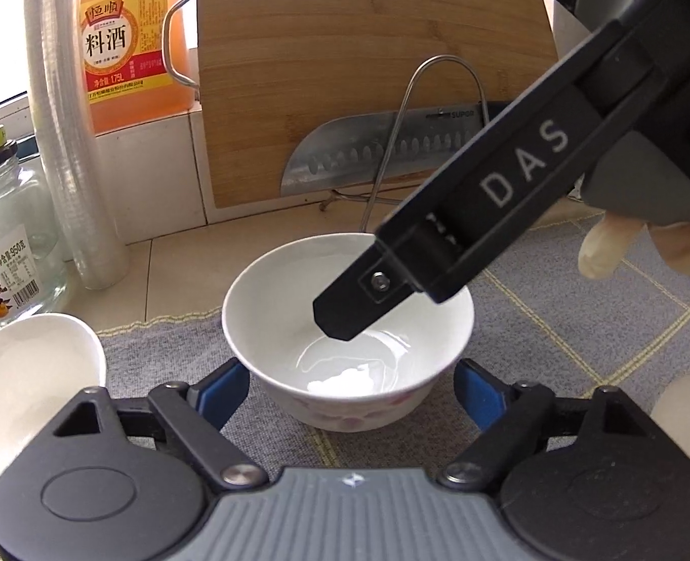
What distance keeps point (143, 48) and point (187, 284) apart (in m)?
0.197

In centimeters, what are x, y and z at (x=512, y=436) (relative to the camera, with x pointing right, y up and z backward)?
(3.5, -3.3, -7.0)

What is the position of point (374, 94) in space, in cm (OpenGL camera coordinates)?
(2.1, 13.2, -24.6)

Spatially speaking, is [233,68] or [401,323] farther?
[233,68]

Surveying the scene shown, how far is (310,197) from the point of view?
1.169 ft

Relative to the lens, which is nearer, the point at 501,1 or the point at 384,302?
the point at 384,302

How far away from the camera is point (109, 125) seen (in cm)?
25.0

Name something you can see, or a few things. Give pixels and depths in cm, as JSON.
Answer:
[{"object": "cooking-wine jug", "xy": [129, 35], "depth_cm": 21.8}]

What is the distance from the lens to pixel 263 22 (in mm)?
211

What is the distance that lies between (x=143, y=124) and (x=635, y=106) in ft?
1.052

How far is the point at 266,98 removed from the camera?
0.736 ft

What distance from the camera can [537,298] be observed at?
0.773 ft

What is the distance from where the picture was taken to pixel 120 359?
18.8 cm

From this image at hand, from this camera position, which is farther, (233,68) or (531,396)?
(233,68)

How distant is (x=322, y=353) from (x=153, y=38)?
0.276 metres

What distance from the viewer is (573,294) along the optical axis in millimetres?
237

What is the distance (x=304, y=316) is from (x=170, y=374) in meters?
0.080

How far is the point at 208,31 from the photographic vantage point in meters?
0.201
